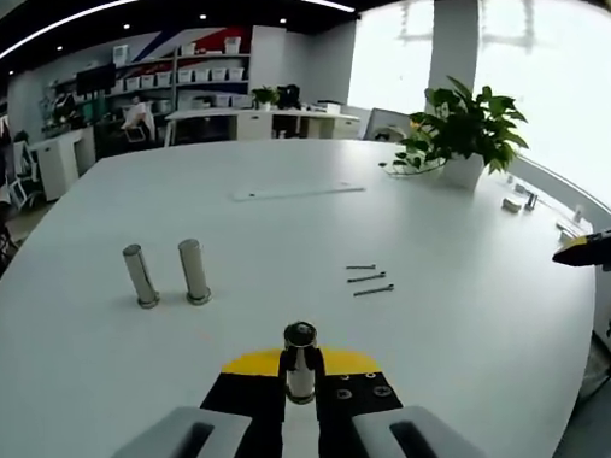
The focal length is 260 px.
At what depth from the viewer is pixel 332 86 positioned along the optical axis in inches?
165.15

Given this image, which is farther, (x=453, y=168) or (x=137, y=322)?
(x=453, y=168)

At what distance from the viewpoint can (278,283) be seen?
272 mm

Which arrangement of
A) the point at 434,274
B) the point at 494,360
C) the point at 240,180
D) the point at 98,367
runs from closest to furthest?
the point at 98,367, the point at 494,360, the point at 434,274, the point at 240,180

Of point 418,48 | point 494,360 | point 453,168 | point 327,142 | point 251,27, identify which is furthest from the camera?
point 251,27

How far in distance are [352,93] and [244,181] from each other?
156.36 inches

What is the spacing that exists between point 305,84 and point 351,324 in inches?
224.51

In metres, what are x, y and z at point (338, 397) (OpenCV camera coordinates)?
(0.011, 0.052, 0.067)

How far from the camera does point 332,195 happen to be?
51.3 centimetres

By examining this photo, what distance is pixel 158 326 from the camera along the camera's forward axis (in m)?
0.197

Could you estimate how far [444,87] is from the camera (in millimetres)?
2166

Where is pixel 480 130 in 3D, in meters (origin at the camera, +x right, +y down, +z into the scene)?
(0.532, -0.302, 0.600)

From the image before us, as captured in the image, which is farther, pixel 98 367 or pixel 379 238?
pixel 379 238

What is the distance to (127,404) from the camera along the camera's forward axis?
0.123 meters

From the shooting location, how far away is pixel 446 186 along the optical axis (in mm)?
704

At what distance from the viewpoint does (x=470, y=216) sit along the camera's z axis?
0.514 meters

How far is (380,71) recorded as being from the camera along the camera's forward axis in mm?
3107

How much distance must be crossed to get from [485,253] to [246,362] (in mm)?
444

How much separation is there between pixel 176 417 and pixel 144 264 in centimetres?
19.1

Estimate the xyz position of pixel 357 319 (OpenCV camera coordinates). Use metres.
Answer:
(0.051, 0.089, 0.235)

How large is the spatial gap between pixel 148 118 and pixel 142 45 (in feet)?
6.827

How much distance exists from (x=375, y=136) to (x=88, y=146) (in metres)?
3.514

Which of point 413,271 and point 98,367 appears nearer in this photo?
point 98,367
